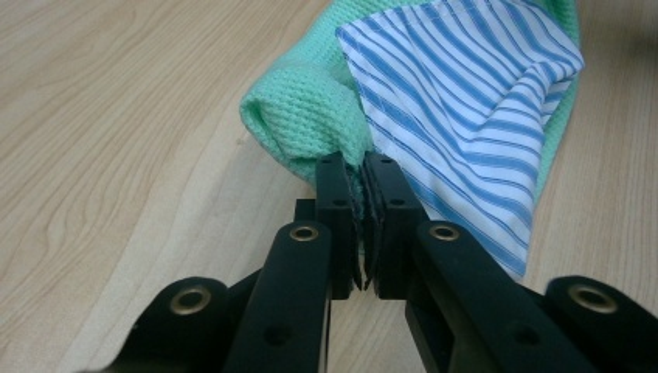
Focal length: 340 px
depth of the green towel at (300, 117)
3.8 inches.
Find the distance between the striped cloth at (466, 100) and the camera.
5.2 inches.
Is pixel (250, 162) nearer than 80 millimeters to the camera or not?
No.
